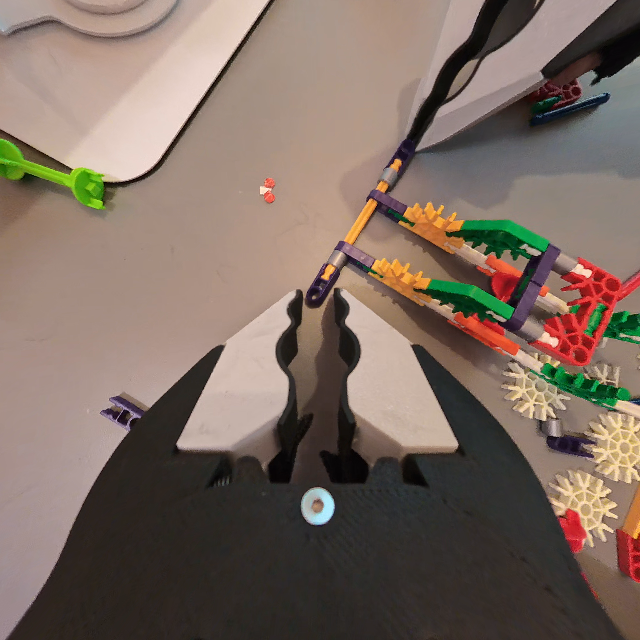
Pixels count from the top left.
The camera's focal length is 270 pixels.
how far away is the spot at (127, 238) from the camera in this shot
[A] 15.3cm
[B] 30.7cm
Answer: A
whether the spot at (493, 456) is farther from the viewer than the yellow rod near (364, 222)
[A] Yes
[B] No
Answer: B
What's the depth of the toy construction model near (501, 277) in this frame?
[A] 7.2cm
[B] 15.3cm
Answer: B
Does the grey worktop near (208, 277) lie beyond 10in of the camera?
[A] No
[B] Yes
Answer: A
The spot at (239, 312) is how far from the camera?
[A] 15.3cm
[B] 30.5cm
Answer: A
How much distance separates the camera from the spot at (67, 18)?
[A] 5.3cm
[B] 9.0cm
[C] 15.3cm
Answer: C
